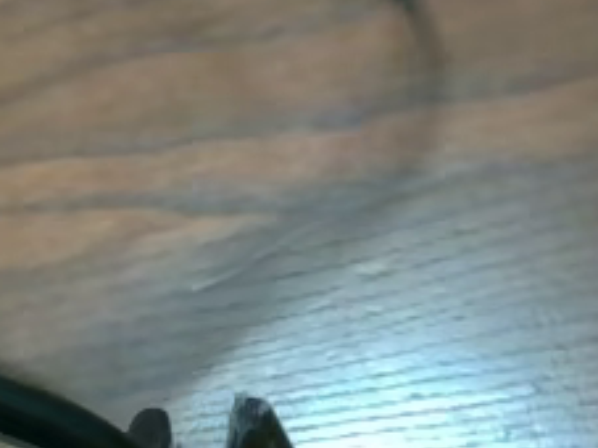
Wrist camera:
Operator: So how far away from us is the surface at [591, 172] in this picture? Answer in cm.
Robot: 21.3 cm.
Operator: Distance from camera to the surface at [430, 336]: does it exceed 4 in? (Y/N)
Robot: Y.
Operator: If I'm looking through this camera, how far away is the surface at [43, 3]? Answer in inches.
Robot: Looks like 9.0 in.
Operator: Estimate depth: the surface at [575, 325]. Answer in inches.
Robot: About 8.7 in.
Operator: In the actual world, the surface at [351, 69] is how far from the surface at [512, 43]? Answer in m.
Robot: 0.038 m
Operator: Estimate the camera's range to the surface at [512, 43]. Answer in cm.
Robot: It's about 21.1 cm away.
